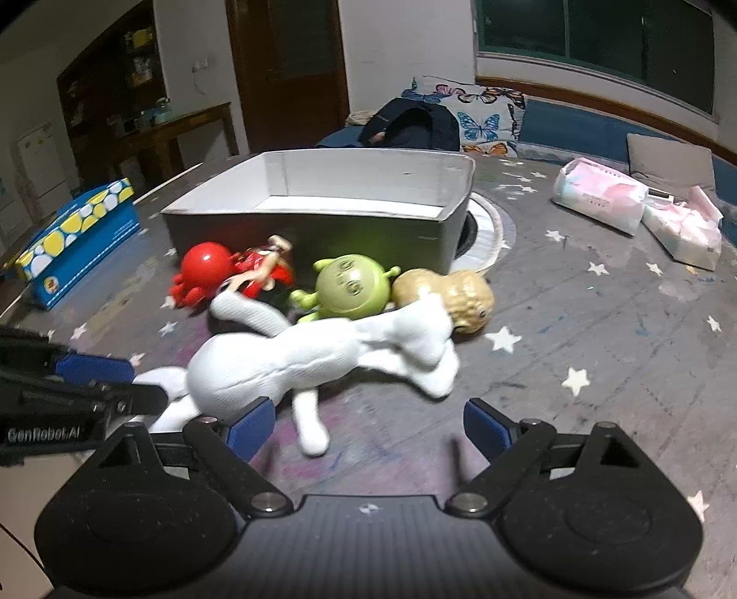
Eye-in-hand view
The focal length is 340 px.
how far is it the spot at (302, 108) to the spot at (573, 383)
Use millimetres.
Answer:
About 2549 millimetres
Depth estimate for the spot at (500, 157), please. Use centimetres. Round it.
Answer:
About 55 centimetres
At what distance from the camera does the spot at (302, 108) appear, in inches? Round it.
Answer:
About 83 inches
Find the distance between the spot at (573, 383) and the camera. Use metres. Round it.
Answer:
About 0.19 metres
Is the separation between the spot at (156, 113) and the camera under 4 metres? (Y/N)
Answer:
Y
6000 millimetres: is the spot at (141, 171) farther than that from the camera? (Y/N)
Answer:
N
